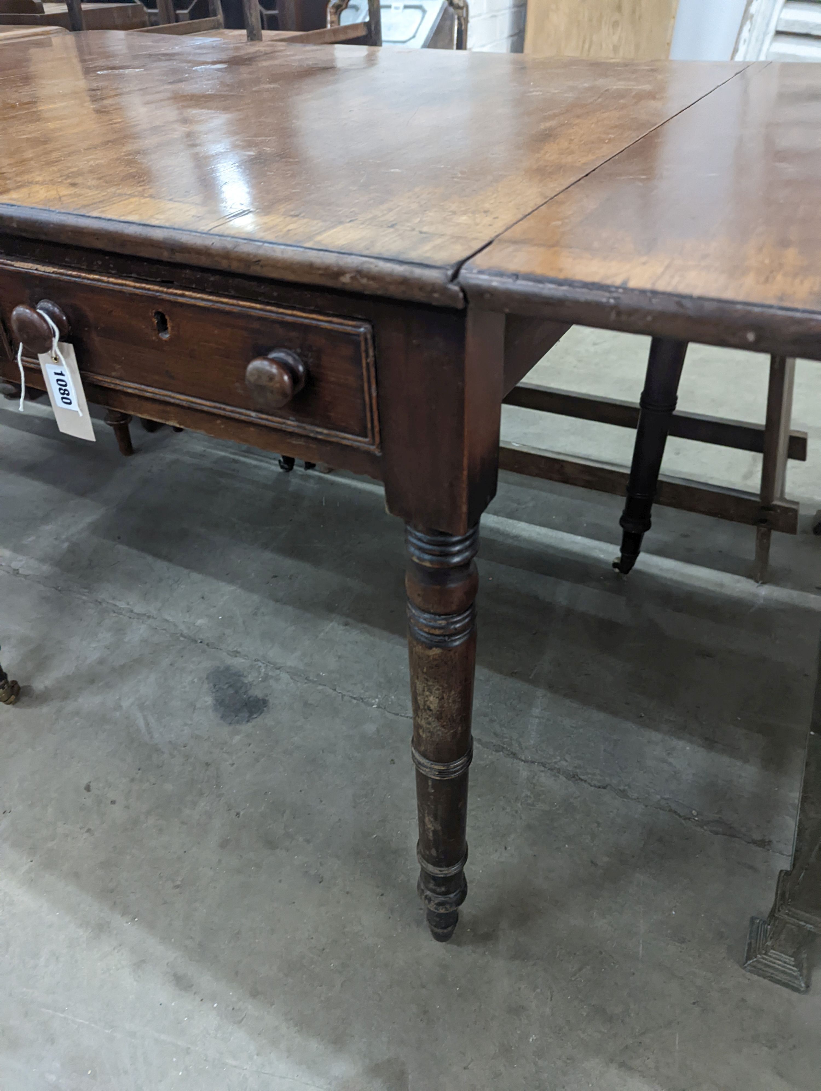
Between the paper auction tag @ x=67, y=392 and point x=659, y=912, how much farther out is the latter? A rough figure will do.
8 inches
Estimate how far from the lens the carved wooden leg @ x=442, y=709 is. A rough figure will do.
38 inches
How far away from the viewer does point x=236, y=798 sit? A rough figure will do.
52 inches
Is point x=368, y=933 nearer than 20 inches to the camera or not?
No
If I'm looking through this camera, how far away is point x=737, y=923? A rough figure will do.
46 inches
